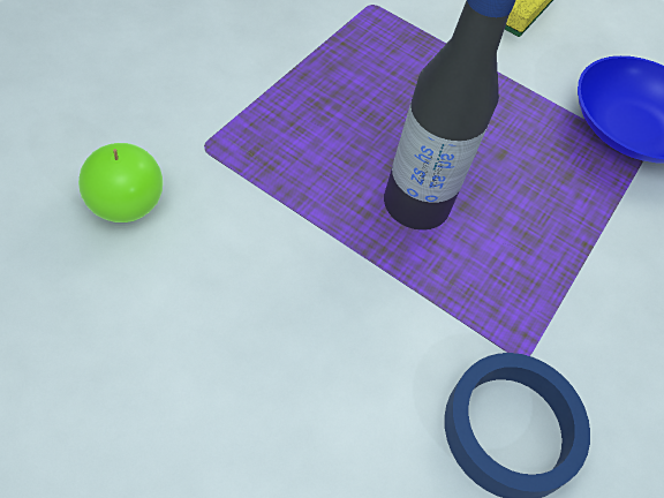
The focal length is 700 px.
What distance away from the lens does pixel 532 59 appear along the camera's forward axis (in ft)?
2.429

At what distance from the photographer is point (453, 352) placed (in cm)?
54.2

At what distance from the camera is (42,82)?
25.23 inches

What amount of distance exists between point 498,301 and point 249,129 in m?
0.267

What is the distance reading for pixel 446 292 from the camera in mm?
569

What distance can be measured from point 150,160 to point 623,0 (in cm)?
60.4

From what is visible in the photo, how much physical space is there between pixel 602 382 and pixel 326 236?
9.61 inches

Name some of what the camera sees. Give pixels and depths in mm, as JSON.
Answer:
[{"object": "bowl", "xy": [646, 110], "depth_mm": 710}, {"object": "bottle", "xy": [452, 106], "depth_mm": 479}]

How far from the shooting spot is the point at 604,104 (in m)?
0.707

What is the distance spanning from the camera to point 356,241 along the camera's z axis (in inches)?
23.04

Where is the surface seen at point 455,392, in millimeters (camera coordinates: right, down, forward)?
(87, 101, 499)

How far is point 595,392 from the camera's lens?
538 millimetres

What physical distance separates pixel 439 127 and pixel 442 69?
0.042m

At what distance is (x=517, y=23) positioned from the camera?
746 millimetres

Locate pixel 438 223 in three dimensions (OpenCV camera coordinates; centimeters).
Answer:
(9.1, -2.2, 59.8)
